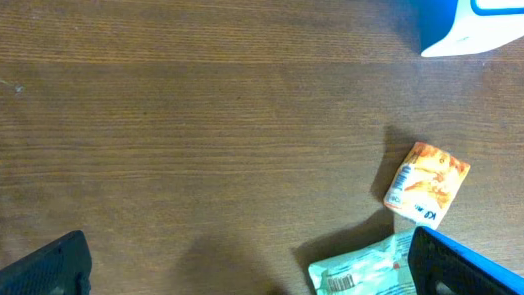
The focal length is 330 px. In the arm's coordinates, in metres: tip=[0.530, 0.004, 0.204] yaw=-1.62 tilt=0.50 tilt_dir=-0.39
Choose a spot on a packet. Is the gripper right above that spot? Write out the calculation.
Packet: pixel (432, 173)
Going straight down, the gripper lands at: (210, 170)
Offset right in the picture ~ 0.215 m
Offset up in the picture ~ -0.001 m
Picture right, in the arm's axes = (cos(yaw), sin(yaw)) = (cos(-1.62), sin(-1.62)) = (-0.049, -0.999)
Picture up, in the arm's axes = (-sin(yaw), cos(yaw)) = (0.999, -0.049)
Move = offset right * picture right + offset up * picture up = 0.215 * (-0.049, -0.999) + (-0.001) * (0.999, -0.049) = (-0.012, -0.215) m
New position = tip + move = (0.530, 0.004) + (-0.012, -0.215) = (0.518, -0.211) m
Length of the move = sqrt((-0.012)**2 + (-0.215)**2) = 0.215 m
Lined up (within 0.02 m)? 0.215 >= 0.02, so no
